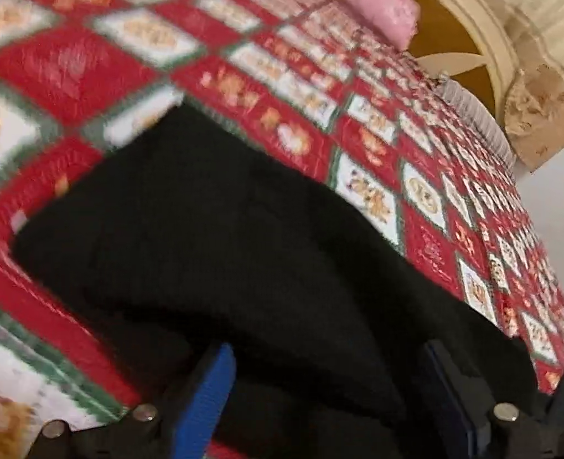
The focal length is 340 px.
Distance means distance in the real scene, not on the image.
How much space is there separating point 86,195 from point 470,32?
1939mm

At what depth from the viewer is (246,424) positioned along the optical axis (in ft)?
0.38

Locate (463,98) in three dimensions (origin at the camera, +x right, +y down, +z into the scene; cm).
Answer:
(85.9, -66.3, 139.8)

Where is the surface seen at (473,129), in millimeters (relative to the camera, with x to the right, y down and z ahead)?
(891, -498, 1381)

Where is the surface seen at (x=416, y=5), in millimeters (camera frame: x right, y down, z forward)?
(630, -1159, 1349)

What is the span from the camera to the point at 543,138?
1559mm

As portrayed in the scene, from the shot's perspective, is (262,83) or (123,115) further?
(262,83)

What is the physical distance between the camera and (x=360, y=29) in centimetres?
104.7

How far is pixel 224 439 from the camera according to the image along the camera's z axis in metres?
0.11

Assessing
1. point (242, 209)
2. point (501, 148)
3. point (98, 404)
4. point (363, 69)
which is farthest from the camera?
point (501, 148)

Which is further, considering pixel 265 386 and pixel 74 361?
pixel 265 386

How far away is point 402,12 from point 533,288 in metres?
1.28

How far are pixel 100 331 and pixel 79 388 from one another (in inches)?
0.90

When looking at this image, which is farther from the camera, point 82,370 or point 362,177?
point 362,177

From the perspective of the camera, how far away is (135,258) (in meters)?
0.12

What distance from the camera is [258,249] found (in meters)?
0.16

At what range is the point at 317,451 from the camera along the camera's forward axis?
0.12 metres

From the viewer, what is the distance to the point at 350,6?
3.784 ft

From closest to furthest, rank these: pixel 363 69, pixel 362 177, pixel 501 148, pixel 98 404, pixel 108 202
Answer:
1. pixel 98 404
2. pixel 108 202
3. pixel 362 177
4. pixel 363 69
5. pixel 501 148

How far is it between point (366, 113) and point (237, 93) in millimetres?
225

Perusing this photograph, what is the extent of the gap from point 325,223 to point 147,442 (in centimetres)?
14.4

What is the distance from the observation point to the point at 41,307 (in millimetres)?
102

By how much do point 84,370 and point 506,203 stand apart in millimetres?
1050
